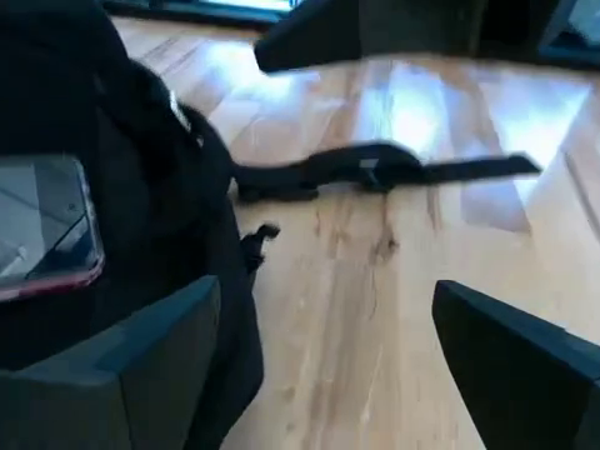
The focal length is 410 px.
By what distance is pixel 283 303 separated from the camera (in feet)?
0.766

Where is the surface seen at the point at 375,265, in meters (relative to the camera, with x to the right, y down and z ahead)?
(0.049, 0.026, 0.263)

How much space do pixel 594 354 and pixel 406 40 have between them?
5.48 inches

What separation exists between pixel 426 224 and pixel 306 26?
0.182 meters

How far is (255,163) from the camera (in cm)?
34.3

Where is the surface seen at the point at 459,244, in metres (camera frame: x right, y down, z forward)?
(0.111, 0.014, 0.283)

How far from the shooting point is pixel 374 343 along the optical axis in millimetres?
218

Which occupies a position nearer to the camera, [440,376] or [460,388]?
[460,388]

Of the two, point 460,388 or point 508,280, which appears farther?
point 508,280

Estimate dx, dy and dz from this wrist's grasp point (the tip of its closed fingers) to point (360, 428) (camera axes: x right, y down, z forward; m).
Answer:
(0.019, 0.071, 0.071)

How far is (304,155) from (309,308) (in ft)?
0.547

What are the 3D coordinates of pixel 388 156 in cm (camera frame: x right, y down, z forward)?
(7.0, -5.4, 32.4)

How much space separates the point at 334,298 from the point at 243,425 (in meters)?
0.090

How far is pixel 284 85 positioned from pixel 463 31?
330mm

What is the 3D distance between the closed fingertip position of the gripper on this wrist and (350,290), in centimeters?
13.9

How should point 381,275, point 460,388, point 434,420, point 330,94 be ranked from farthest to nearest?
point 330,94 → point 381,275 → point 434,420 → point 460,388

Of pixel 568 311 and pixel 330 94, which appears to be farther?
pixel 330 94

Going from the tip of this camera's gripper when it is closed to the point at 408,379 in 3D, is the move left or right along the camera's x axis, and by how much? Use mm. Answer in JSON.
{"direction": "right", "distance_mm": 46}

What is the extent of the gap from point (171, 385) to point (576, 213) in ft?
1.139

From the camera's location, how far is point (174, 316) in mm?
78

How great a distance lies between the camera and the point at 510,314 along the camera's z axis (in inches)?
3.27

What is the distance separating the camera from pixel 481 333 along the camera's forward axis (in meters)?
0.083

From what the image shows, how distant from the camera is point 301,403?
18.8 cm

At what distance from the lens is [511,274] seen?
264mm

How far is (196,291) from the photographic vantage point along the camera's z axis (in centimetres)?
9.3

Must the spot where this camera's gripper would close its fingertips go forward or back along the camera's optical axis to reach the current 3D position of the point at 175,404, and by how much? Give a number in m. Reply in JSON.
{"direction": "back", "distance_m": 0.034}

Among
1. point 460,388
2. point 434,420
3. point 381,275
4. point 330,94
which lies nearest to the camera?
point 460,388
